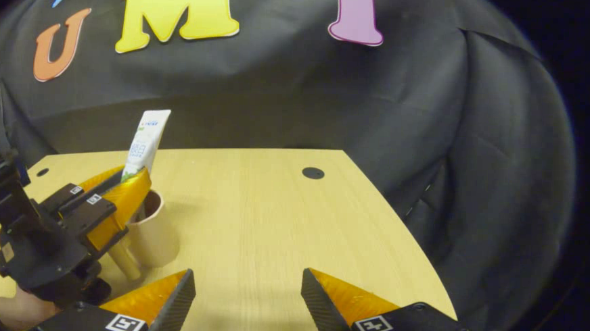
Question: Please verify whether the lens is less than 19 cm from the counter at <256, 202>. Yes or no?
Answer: No.

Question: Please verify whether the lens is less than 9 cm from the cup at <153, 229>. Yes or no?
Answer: No.

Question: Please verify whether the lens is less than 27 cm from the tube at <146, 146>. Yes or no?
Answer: Yes.

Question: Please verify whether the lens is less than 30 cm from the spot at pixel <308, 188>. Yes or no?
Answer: No.

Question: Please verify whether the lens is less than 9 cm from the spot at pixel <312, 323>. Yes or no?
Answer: No.

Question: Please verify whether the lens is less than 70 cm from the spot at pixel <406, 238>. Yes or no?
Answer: Yes.

